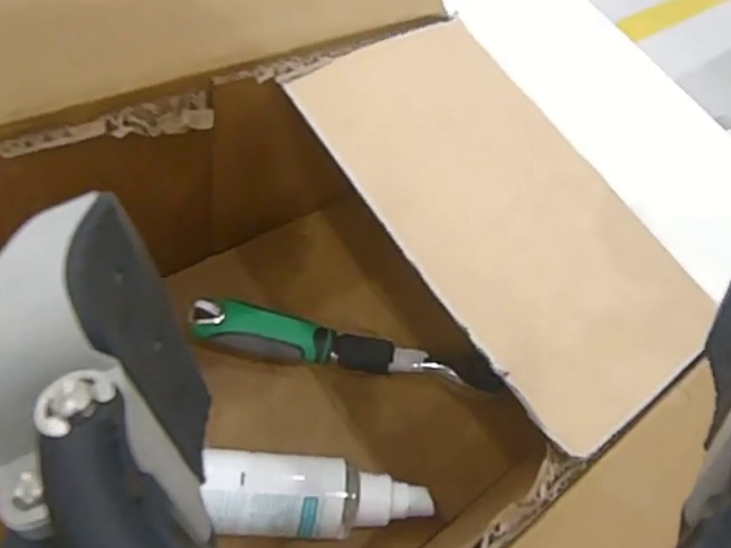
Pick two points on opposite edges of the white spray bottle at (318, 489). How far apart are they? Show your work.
Physical span ~ 3.9 cm
Endpoints: (315, 538), (321, 457)
Span in the image = sqrt((321 - 315)**2 + (538 - 457)**2) = 81 px
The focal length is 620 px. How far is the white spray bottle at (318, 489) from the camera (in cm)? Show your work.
Depth = focal length * physical span / span in the image = 620 * 3.9 / 81 = 29.9 cm
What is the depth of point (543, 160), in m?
0.33
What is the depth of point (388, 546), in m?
0.34
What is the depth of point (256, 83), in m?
0.30
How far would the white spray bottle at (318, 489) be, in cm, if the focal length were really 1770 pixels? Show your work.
Depth = focal length * physical span / span in the image = 1770 * 3.9 / 81 = 85.2 cm
